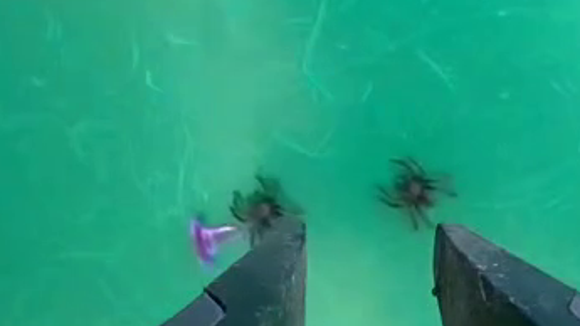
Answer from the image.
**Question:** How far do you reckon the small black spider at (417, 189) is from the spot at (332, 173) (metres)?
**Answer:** They're about 0.039 m apart.

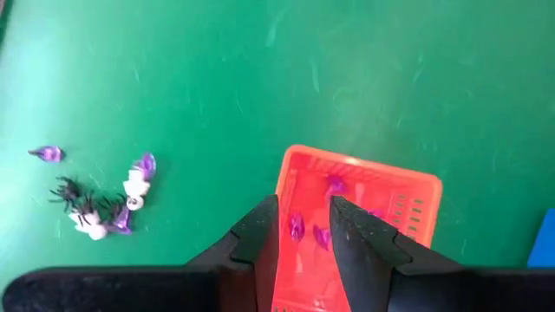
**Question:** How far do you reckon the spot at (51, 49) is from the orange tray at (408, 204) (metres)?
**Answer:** They're about 0.362 m apart.

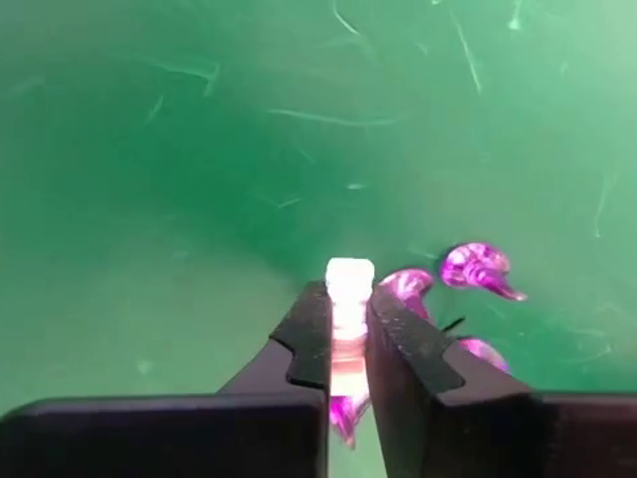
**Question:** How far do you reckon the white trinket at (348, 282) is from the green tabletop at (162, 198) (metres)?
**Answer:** They're about 0.051 m apart.

